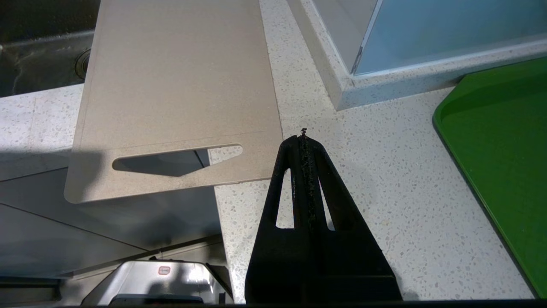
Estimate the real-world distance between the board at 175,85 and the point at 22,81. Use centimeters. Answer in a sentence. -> My estimate is 54.9 cm.
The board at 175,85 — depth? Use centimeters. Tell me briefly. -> 36.7 cm or so.
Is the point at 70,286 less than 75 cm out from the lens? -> no
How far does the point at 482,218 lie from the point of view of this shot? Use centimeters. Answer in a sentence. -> That's 29.5 cm.
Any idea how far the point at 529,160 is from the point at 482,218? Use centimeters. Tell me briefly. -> approx 10.5 cm
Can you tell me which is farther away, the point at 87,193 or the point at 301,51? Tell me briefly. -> The point at 301,51, by depth.
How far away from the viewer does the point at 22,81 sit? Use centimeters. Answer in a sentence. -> The depth is 64.8 cm.
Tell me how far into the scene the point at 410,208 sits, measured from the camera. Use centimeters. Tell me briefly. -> Roughly 29.8 cm.
